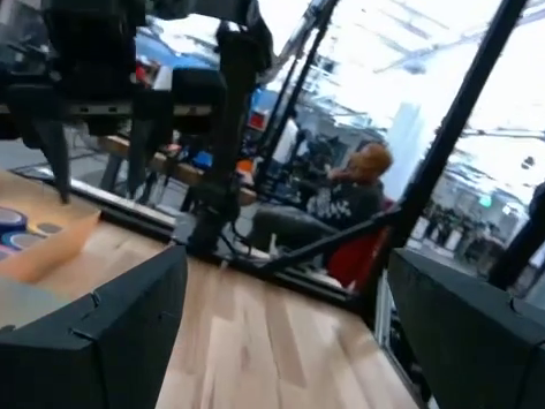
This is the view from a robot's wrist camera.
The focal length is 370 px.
1. Which object lies further away from the lens, point 1,186 or point 204,346?
point 1,186
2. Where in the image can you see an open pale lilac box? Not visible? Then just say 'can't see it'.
can't see it
3. Straight-line distance, point 85,99 to the seated person located at 348,198? Answer in centimeters. Not visible? Then just say 'can't see it'.
250.3
